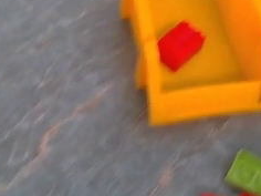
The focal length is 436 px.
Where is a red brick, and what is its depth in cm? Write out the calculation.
Position in the image: (182, 43)
Opposite edges: (168, 32), (190, 57)
Span in the image = sqrt((190 - 168)**2 + (57 - 32)**2) = 33 px
True span ~ 3.3 cm
Distance from the camera = focal length * true span / span in the image = 436 * 3.3 / 33 = 43.6 cm
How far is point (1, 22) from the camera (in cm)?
46.3
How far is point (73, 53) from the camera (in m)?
0.450
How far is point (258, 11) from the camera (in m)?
0.399
